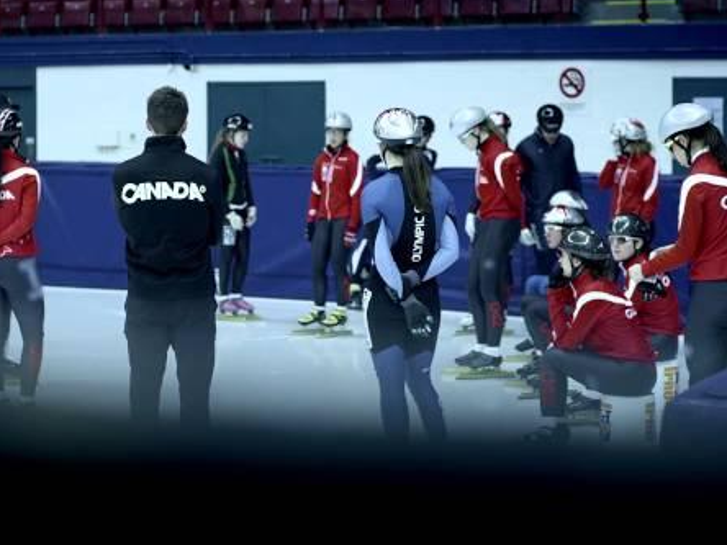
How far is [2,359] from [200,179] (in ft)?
10.8

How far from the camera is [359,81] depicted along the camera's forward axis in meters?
21.1

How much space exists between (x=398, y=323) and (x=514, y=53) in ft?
43.0

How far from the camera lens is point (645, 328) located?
28.8 ft

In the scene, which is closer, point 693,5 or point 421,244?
point 421,244

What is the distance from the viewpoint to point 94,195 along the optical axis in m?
16.9

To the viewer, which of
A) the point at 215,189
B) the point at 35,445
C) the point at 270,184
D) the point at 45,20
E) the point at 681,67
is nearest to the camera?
the point at 215,189

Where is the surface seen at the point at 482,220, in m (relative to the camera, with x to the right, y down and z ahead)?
(0.85, -0.38, 11.26)

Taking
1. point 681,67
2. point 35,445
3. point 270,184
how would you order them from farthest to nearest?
1. point 681,67
2. point 270,184
3. point 35,445

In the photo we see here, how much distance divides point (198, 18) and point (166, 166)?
54.0 feet

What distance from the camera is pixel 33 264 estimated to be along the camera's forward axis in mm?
9312

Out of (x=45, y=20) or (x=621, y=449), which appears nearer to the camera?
(x=621, y=449)

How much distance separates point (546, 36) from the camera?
19686 millimetres

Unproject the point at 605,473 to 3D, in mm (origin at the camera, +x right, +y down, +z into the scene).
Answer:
(1103, 919, 7190)

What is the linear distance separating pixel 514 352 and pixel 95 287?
626cm

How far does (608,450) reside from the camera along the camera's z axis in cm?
822

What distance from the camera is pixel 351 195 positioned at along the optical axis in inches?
533

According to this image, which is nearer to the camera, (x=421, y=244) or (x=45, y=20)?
(x=421, y=244)

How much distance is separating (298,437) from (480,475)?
5.64ft

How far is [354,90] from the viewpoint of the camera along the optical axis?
2111 cm

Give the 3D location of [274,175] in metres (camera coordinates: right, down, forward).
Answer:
(-0.92, -0.99, 16.10)

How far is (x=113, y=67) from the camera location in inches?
893

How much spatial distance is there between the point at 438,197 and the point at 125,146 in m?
15.8
